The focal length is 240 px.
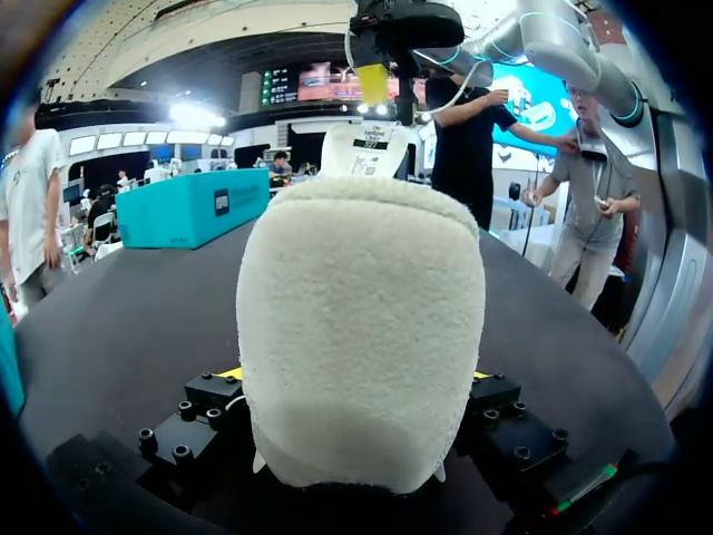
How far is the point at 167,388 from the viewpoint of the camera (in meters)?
0.111

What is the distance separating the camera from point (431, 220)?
4.8 cm

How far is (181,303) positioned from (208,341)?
86 millimetres

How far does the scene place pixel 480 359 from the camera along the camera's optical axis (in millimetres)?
160

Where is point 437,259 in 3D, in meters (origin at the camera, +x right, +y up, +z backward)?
(0.017, 0.003, -0.047)

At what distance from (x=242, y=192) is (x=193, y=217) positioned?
18.8 cm

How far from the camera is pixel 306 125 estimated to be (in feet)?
13.072

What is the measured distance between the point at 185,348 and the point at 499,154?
14.829ft

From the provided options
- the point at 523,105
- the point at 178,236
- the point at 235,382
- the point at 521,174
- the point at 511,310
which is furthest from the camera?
the point at 521,174

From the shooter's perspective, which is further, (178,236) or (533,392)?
(178,236)

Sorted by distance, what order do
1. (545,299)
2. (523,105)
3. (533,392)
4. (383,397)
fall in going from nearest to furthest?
(383,397) < (533,392) < (545,299) < (523,105)

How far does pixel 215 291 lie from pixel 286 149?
4132mm

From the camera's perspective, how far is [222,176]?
0.412 meters

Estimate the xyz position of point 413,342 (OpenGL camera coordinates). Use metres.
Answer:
(0.012, -0.014, -0.046)

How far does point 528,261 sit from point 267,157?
423.0 cm

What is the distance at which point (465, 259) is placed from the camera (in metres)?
0.049

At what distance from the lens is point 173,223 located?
0.343m

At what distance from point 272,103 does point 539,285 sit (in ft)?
17.562

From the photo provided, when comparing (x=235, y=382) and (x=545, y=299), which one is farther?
(x=545, y=299)

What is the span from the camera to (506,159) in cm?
300.8

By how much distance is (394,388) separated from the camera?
45 millimetres

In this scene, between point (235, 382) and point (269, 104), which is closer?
point (235, 382)

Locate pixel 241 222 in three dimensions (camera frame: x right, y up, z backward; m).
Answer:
(-0.278, 0.123, -0.521)
